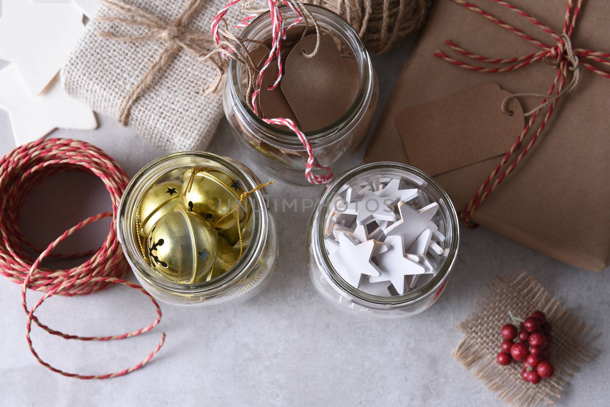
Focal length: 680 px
Could you tell me whether the blank brown tag at pixel (460, 128) would fit into a gap 80mm wide? Yep.
what length is the blank brown tag at pixel (460, 128) At its longest, the blank brown tag at pixel (460, 128) measures roughly 68mm.
Can I get the width of the glass mason jar at pixel (285, 142)? The glass mason jar at pixel (285, 142) is approximately 75mm in width.
